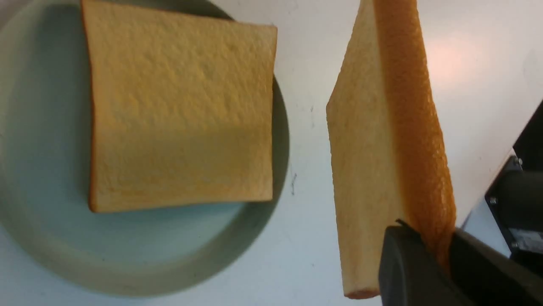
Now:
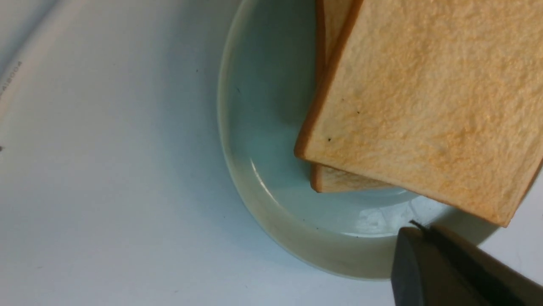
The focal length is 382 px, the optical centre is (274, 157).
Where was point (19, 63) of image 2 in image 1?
out of view
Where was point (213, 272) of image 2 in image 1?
out of view
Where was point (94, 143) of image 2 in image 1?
out of view
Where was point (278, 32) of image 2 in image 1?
out of view
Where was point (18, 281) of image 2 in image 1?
out of view
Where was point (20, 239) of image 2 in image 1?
out of view
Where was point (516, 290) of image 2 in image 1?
on the gripper
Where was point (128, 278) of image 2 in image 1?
out of view
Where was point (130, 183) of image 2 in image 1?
out of view
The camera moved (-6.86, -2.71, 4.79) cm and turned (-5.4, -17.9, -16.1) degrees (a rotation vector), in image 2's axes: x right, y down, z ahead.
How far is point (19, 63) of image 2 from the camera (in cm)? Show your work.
Match in image 1: out of view, so can't triangulate
Estimated depth ≈ 16.3 cm
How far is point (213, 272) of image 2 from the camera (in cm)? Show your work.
Match in image 1: out of view, so can't triangulate
Estimated depth ≈ 20.7 cm
